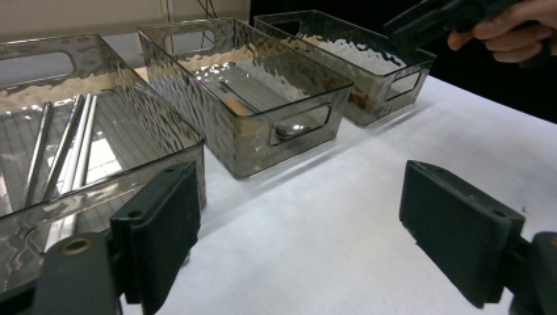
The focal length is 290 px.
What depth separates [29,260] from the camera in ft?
0.55

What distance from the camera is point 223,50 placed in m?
0.48

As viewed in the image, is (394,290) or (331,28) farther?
(331,28)

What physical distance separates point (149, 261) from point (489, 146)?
46.0 centimetres

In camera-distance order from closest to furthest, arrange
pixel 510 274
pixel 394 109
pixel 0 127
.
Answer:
pixel 510 274 < pixel 0 127 < pixel 394 109

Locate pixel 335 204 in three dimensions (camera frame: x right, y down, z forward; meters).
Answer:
(0.056, 0.046, 0.280)

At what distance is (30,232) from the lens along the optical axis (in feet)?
0.52

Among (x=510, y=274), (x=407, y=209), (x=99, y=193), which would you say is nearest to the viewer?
(x=510, y=274)

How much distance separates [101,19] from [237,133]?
79.9cm

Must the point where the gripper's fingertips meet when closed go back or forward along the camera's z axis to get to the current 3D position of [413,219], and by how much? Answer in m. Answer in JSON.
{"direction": "back", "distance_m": 0.021}

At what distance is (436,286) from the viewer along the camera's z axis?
22.5 cm

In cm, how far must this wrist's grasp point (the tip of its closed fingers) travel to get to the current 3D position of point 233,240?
14.5

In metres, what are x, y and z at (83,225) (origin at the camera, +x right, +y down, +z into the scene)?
(-0.158, 0.055, 0.229)

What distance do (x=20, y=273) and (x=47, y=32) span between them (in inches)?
32.29

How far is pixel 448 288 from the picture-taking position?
22.5cm

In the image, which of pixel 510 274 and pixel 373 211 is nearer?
pixel 510 274

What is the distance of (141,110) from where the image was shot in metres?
0.31

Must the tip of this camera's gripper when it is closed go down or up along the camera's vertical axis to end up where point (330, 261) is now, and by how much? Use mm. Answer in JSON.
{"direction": "down", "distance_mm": 77}

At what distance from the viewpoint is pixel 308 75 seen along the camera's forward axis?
1.213ft

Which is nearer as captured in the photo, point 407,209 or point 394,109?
point 407,209

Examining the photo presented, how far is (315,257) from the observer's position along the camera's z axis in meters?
0.23

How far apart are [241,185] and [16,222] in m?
0.17

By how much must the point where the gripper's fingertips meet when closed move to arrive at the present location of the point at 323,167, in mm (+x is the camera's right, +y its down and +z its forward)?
(41, 3, 207)

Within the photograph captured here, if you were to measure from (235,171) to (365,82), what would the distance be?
0.653ft

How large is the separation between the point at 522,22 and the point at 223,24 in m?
0.38

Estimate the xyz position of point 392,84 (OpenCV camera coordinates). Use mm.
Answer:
(151, -97, 378)

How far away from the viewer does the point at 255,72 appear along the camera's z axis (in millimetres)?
463
